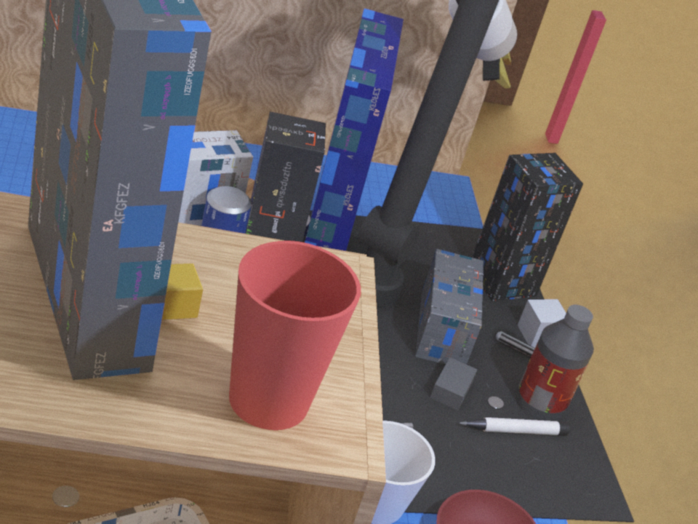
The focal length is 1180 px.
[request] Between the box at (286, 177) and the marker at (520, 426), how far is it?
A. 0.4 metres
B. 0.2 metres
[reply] A
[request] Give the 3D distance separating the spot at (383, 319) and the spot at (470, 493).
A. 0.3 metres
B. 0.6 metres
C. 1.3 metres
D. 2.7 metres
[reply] A
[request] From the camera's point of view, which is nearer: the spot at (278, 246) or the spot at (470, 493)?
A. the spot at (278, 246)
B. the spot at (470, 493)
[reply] A
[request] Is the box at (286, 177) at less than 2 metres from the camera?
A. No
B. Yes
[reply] B
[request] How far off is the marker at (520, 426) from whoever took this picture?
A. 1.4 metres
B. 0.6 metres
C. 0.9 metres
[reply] A
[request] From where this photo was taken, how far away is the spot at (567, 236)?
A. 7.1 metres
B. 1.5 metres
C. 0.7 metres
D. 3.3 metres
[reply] D
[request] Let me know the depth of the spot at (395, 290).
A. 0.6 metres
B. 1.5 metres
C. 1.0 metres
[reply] B
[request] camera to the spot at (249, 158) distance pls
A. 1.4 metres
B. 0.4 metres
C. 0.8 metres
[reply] A
